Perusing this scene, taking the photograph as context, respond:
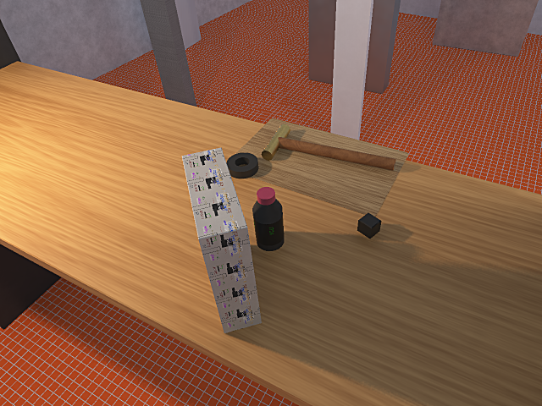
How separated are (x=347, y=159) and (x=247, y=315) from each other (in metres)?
0.429

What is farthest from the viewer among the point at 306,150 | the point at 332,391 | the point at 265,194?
the point at 306,150

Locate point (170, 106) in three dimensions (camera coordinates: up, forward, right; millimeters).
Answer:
(263, 1121, -272)

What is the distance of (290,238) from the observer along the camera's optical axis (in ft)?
2.450

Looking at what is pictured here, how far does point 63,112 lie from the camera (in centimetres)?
113.1

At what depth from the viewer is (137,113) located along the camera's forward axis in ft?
3.618

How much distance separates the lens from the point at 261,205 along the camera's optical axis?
2.198ft

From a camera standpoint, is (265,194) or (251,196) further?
(251,196)

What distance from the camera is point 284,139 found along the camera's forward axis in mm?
930

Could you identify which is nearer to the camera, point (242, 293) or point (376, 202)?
point (242, 293)

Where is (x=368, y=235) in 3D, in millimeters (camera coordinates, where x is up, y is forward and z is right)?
(-58, 731, 173)

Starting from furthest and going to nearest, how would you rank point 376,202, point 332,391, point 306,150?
point 306,150 → point 376,202 → point 332,391

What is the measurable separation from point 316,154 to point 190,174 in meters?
0.413

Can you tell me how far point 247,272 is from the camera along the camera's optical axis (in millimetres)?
537

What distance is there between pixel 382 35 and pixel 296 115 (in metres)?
0.723

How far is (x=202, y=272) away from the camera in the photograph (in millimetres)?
704

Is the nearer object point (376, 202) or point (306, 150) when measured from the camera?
point (376, 202)

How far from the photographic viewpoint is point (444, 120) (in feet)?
8.429

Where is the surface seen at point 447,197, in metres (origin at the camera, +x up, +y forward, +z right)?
(0.011, 0.799, 0.342)

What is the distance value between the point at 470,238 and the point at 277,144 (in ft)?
1.430

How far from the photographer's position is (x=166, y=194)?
0.856 m

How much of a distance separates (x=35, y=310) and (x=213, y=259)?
1.586m

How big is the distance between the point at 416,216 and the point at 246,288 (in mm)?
380
